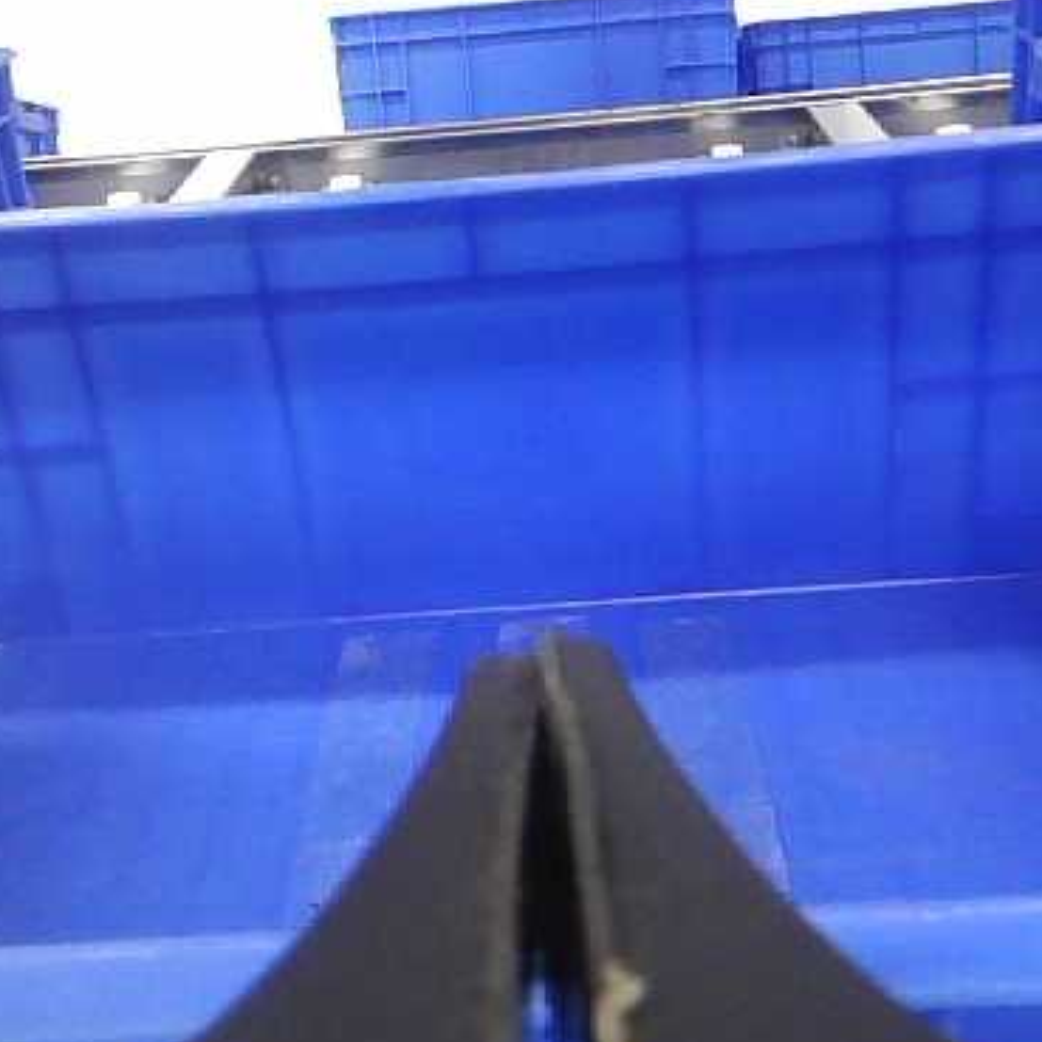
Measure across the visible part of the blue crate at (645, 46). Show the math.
Physical size ≈ 42.1 cm
Edge pixels: (339, 74), (735, 38)
Apparent size = √((735 − 339)² + (74 − 38)²) = 398 px
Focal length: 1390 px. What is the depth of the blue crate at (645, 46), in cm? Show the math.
Depth = focal length × physical size ÷ apparent size = 1390 × 42.1 ÷ 398 = 147.0 cm
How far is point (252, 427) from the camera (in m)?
0.471
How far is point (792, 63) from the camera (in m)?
1.814
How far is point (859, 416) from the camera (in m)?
0.467
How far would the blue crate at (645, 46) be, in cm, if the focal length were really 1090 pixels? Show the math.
Depth = focal length × physical size ÷ apparent size = 1090 × 42.1 ÷ 398 = 115.3 cm
